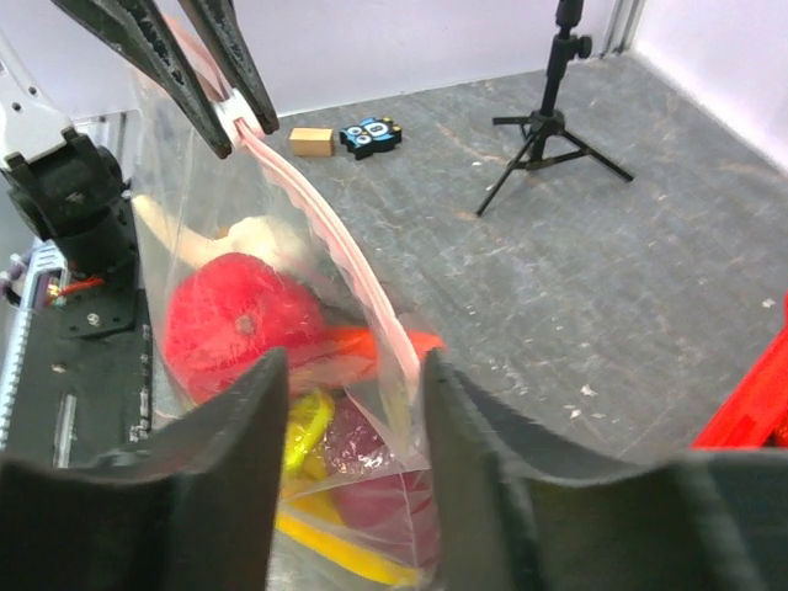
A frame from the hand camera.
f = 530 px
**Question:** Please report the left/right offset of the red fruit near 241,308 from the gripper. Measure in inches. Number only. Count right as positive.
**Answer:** -1.8

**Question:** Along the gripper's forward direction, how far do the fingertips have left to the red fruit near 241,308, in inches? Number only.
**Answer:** 1.9

